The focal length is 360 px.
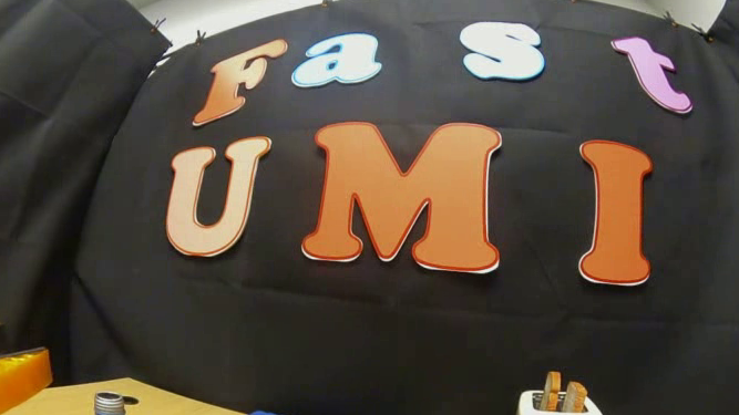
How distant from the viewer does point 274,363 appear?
0.614 meters

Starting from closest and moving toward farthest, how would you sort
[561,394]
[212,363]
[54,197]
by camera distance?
[561,394]
[212,363]
[54,197]

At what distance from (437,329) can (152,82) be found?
1.379 meters

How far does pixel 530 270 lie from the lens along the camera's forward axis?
540 mm

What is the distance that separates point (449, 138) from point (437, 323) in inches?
15.13

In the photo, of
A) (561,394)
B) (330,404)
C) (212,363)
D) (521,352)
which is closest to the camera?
(561,394)

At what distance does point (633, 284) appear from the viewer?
1.528 feet

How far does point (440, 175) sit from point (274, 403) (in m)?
0.603

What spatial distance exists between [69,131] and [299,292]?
100.0 centimetres

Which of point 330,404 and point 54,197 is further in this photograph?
point 54,197

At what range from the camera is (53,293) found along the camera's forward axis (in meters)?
0.748

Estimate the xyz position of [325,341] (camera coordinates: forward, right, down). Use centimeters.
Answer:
(60.6, -8.2, 28.0)

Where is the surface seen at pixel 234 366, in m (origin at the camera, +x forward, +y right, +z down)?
(0.630, -0.287, 0.370)

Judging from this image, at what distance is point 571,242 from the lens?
527 mm

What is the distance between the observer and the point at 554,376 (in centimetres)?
39.7

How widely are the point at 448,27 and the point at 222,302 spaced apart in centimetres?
92.5

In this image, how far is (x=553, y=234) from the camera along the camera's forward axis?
1.776ft

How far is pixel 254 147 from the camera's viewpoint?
0.800 m

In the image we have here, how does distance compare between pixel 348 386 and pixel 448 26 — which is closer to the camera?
pixel 348 386

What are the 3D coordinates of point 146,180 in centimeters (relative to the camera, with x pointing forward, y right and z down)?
(89.1, -64.4, -12.2)

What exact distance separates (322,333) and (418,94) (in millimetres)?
583

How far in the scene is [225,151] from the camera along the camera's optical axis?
82.9 centimetres

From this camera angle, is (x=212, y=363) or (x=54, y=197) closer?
(x=212, y=363)
